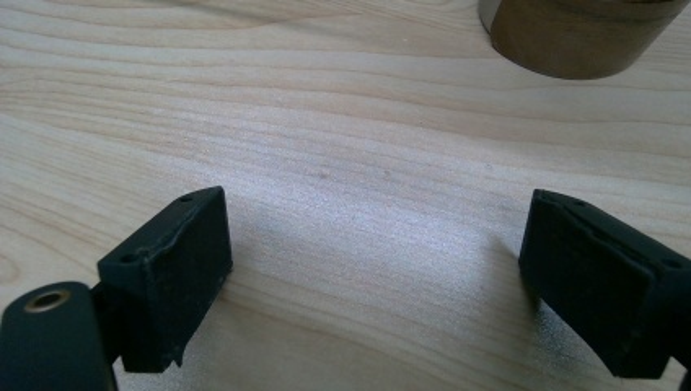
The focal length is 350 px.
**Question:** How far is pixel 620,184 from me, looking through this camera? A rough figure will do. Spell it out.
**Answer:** Eleven centimetres

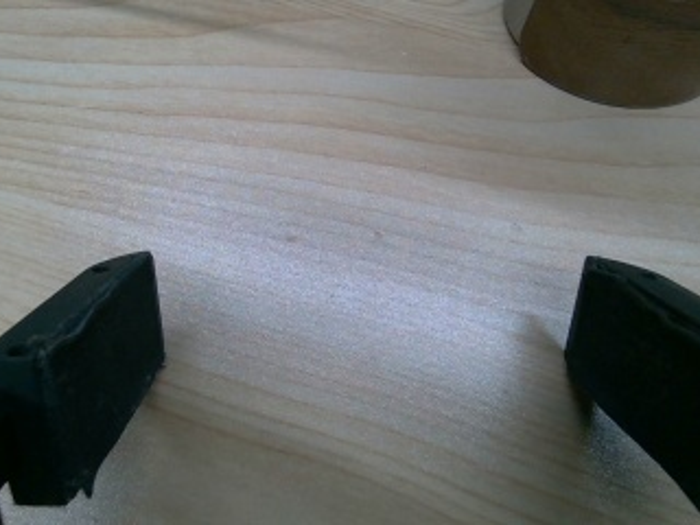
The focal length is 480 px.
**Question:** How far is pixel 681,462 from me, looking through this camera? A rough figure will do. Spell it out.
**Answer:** Seven centimetres

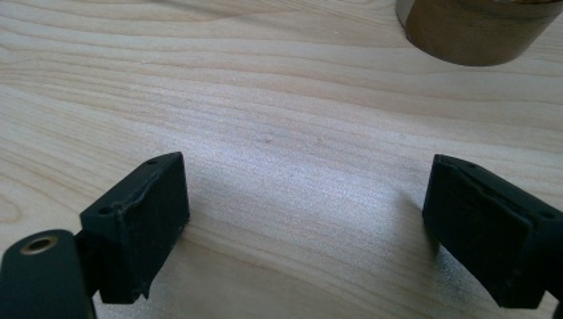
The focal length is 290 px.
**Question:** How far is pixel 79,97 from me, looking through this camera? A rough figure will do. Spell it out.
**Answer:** Twelve centimetres

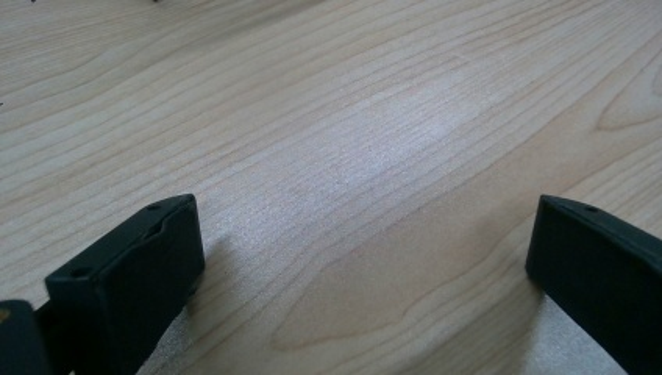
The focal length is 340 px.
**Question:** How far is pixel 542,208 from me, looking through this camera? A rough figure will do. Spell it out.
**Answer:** Eight centimetres

